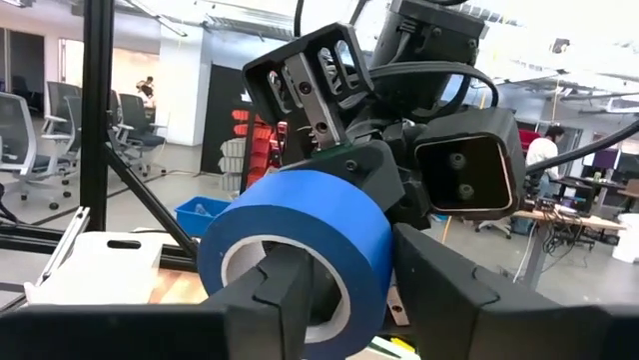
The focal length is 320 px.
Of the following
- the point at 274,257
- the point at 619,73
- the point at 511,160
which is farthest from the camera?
the point at 619,73

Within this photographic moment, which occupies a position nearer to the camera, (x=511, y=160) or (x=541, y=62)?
(x=511, y=160)

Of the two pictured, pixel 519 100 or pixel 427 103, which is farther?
pixel 519 100

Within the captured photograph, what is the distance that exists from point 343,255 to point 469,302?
0.116 ft

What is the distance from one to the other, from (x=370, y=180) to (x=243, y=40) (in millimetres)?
5588

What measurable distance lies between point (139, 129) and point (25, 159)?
1.88 m

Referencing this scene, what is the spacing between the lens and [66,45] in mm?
4365

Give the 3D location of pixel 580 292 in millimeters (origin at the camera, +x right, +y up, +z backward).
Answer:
(2385, -1019, -2934)

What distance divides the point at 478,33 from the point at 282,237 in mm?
187

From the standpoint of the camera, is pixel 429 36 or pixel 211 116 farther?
pixel 211 116

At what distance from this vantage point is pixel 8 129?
2.71 m

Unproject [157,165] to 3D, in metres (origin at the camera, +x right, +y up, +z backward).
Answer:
(-2.227, 0.216, -4.365)

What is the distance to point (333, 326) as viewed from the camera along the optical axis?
0.10m

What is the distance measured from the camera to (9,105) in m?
2.67

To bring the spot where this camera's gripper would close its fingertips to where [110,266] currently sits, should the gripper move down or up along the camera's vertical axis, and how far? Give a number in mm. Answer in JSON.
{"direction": "down", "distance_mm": 126}

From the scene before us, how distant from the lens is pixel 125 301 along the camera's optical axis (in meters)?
0.44

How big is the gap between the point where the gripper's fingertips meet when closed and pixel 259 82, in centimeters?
9.5

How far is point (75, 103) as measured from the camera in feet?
12.00

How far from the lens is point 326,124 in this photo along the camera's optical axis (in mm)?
158

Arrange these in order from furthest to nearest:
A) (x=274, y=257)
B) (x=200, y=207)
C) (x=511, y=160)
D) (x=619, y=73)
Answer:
(x=619, y=73) > (x=200, y=207) > (x=511, y=160) > (x=274, y=257)

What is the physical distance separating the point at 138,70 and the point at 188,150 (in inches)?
58.26

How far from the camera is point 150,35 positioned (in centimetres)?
482.6

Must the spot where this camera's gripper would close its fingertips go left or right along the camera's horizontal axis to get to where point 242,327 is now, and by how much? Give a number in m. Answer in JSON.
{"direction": "left", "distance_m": 0.020}

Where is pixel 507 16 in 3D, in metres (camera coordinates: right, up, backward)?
(2.464, 2.175, -4.216)

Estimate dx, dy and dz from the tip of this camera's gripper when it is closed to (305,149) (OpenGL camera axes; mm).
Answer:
(-19, 36, -65)

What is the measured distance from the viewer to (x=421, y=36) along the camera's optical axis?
0.20 m

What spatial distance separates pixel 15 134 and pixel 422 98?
12.086ft
